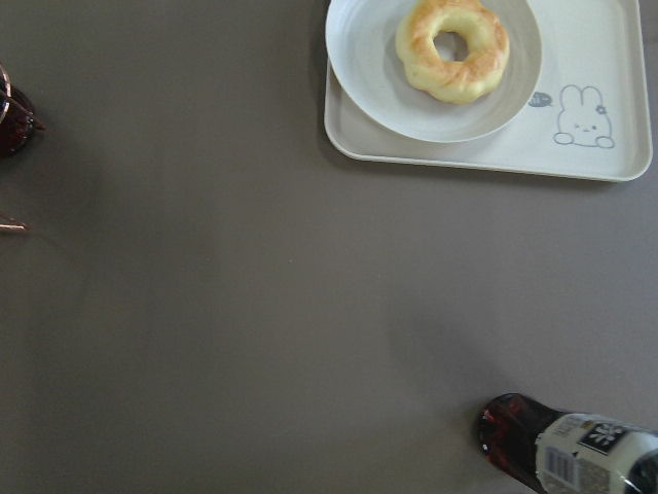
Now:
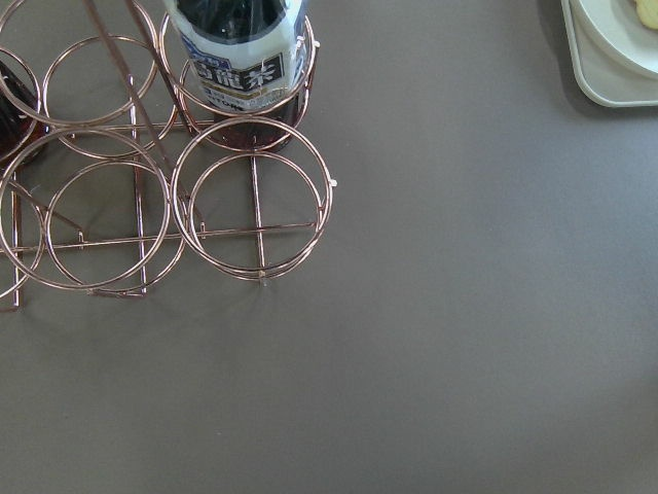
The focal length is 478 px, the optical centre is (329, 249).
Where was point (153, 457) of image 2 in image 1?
out of view
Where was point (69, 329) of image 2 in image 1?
out of view
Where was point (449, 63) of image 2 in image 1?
[206, 99]
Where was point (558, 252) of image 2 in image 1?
[272, 291]
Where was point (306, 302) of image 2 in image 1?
[8, 300]
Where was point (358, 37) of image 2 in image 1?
[123, 66]
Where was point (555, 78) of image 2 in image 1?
[311, 125]
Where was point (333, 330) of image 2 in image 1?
[26, 331]
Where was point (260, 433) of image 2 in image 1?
out of view
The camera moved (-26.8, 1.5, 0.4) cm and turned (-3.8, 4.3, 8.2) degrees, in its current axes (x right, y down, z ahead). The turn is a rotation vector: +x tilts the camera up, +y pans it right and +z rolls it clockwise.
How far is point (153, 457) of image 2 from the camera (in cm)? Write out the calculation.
Same point in image 1: out of view, so can't triangulate
Depth ≈ 34.1 cm
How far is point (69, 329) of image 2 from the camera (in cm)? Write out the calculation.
Same point in image 1: out of view, so can't triangulate
Depth ≈ 34.6 cm
